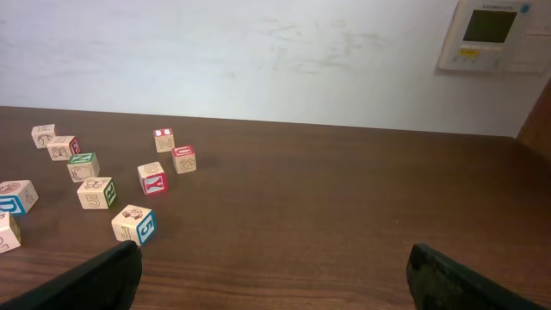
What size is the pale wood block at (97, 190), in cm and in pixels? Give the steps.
Physical size ≈ 3.9 cm
Endpoints: (97, 177), (97, 208)
Size in pixels = 208 − 177 = 31 px
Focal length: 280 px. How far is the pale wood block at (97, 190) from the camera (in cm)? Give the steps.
Distance = focal length × physical size ÷ size in pixels = 280 × 3.9 ÷ 31 = 35.2 cm
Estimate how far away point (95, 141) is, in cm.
50.4
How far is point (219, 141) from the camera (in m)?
0.537
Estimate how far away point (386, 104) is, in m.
0.606
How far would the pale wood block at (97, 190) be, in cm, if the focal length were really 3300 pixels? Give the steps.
Distance = focal length × physical size ÷ size in pixels = 3300 × 3.9 ÷ 31 = 415.2 cm
